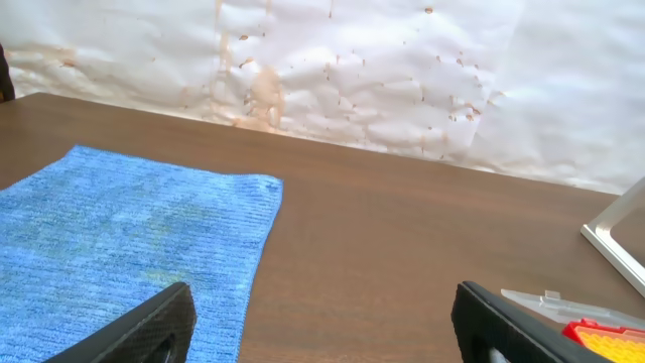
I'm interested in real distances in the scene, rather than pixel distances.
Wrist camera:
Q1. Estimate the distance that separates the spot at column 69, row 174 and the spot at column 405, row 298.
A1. About 42.7 centimeters

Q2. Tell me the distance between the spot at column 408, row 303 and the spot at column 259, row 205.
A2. About 20.8 centimeters

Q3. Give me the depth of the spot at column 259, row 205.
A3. About 41.6 centimeters

